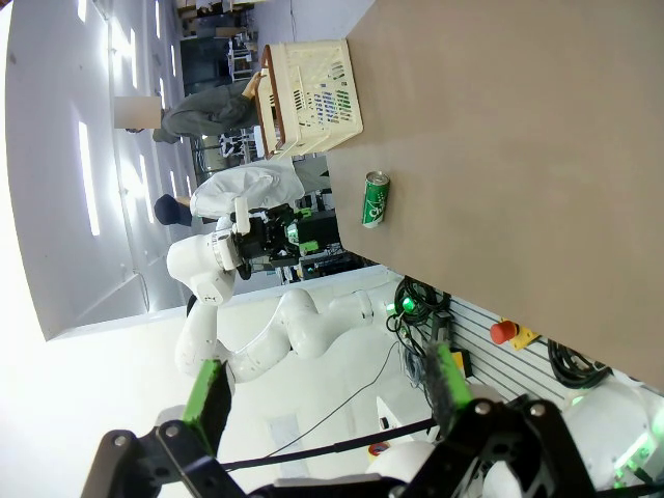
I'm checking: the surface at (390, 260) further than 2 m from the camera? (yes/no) no
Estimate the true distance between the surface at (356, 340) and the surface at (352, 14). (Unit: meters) 2.00
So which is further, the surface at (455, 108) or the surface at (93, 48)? surface at (93, 48)
